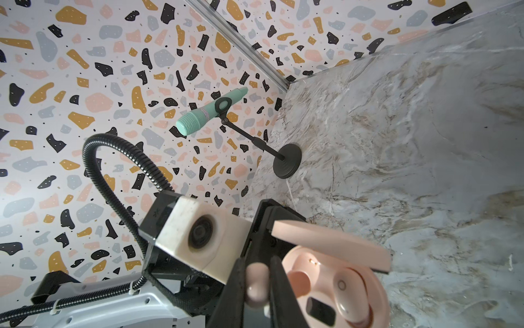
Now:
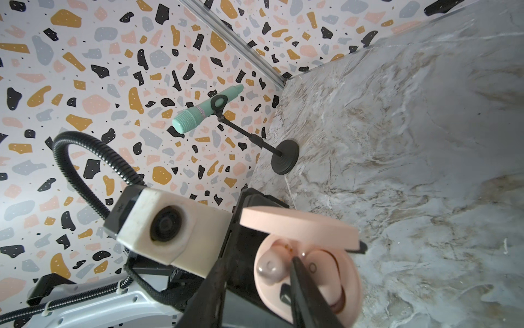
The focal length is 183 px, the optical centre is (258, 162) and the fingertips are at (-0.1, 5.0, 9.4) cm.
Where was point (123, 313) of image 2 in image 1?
[134, 314]
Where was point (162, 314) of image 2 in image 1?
[172, 317]
